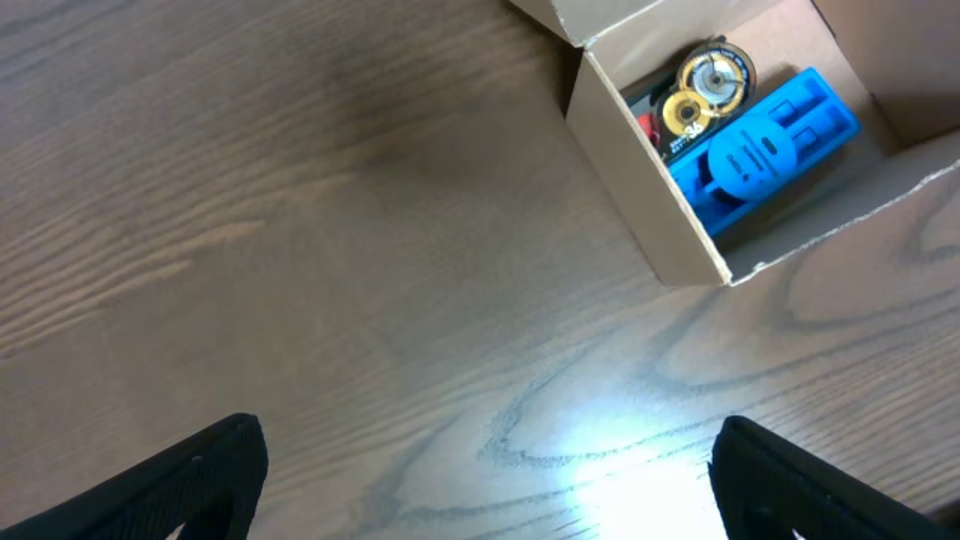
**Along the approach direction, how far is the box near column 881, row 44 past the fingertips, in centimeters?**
around 25.9cm

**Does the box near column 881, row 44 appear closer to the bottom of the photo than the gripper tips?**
no

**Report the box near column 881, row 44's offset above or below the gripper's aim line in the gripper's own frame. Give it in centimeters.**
6.7cm up

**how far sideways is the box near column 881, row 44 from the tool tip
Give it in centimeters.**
24.5cm right

